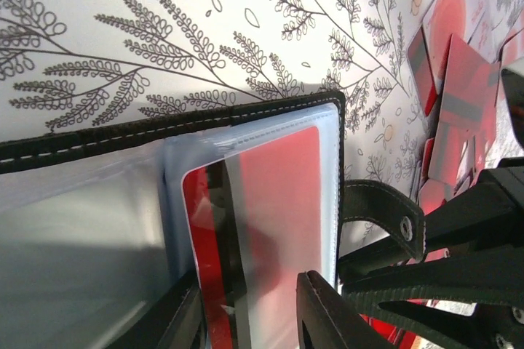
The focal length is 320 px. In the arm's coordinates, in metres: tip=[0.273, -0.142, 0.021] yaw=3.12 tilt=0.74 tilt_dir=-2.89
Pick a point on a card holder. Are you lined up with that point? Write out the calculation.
Card holder: at (54, 254)
Going straight down, the gripper lands at: (241, 279)
Error right in the picture ~ -0.048 m
Error up in the picture ~ 0.023 m
Picture right, in the arm's axes = (cos(yaw), sin(yaw)) = (cos(3.12), sin(3.12)) = (-1.000, 0.022)
Picture up, in the arm's axes = (-sin(yaw), cos(yaw)) = (-0.022, -1.000)
Move = error right * picture right + error up * picture up = -0.048 * (-1.000, 0.022) + 0.023 * (-0.022, -1.000) = (0.047, -0.024) m
New position = tip + move = (0.273, -0.142) + (0.047, -0.024) = (0.320, -0.166) m
Distance to move = sqrt(0.047**2 + (-0.024)**2) = 0.053 m
Lined up (within 0.02 m)? 0.053 >= 0.02, so no
